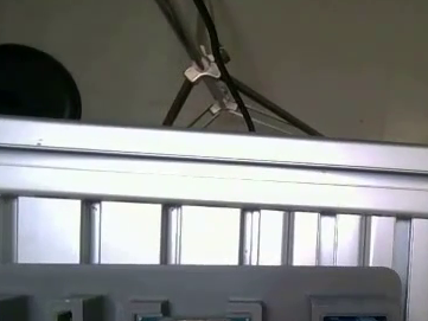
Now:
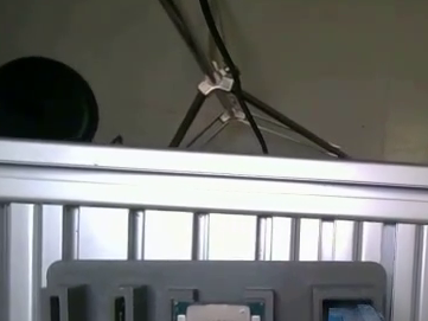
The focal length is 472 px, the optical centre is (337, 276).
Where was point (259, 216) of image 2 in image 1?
[243, 209]
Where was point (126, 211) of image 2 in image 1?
[78, 203]
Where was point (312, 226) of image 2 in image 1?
[309, 223]
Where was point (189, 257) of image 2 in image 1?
[157, 261]
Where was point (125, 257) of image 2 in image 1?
[77, 261]
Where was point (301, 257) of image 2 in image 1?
[296, 261]
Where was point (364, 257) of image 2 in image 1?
[373, 261]
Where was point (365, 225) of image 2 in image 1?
[374, 221]
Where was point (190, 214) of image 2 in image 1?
[158, 207]
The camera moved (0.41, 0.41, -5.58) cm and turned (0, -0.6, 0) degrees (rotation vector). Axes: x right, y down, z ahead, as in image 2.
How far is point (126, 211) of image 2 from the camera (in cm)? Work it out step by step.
In image 1: (78, 203)
Lens distortion: small
Corrected for the turn = (78, 203) rotated by (0, 0.6, 0) degrees = (84, 203)
Shift in x = 84 - 126 = -42 px
Pixels from centre = 84 - 337 = -253 px
Depth = (focal length · move right - pixels from centre · move ahead) / shift = (472 · 0.41 - (-253) · (-5.58)) / (-42) = (193.52 - 1411.74) / (-42) = -1218.22 / (-42) = 29.0 cm
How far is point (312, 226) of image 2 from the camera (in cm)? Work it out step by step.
In image 1: (309, 223)
Lens distortion: small
Corrected for the turn = (309, 223) rotated by (0, 0.6, 0) degrees = (314, 223)
Shift in y = 223 - 226 = -3 px, too small to triangulate
Estimated depth ≈ 30.0 cm
